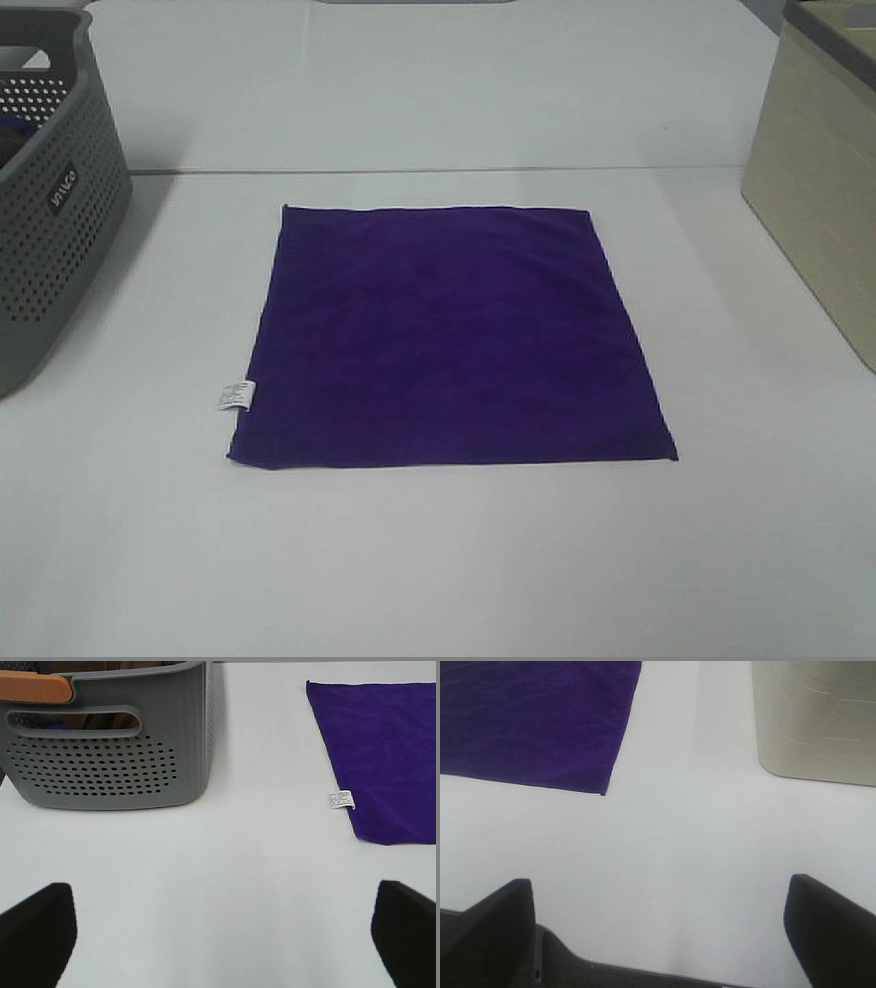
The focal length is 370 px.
Prompt: Estimate the real-world distance between the tag seen at x=341, y=800 and the orange handle seen at x=25, y=684. Give it in millimeters. Return JSON.
Response: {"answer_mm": 357}

Prompt: Where along the depth axis is point x=318, y=831, counting from the camera? Give it in millimeters. Return JSON.
Response: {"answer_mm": 440}

Prompt: Report the depth value at the orange handle seen at x=25, y=684. Give it in millimeters. Return JSON.
Response: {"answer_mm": 297}

Prompt: Depth reading at point x=193, y=947? Give it in millimeters. Return JSON.
Response: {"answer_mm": 356}

